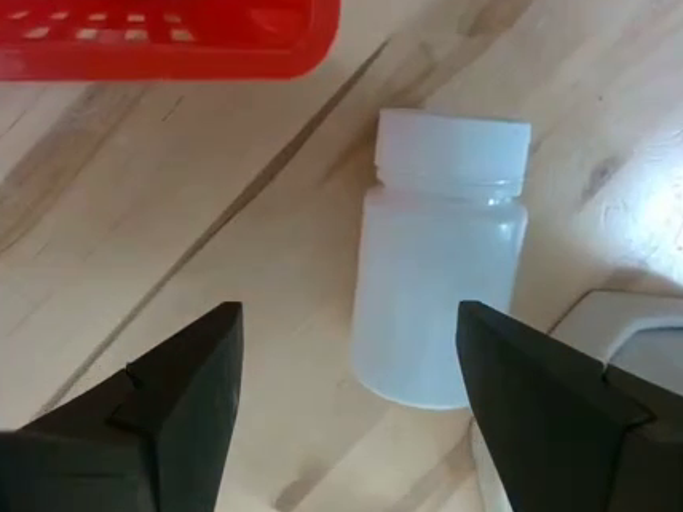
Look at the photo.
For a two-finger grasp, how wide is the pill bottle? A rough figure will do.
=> Around 4 centimetres
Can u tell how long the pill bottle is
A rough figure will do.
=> Around 7 centimetres
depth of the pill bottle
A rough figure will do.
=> Around 12 centimetres
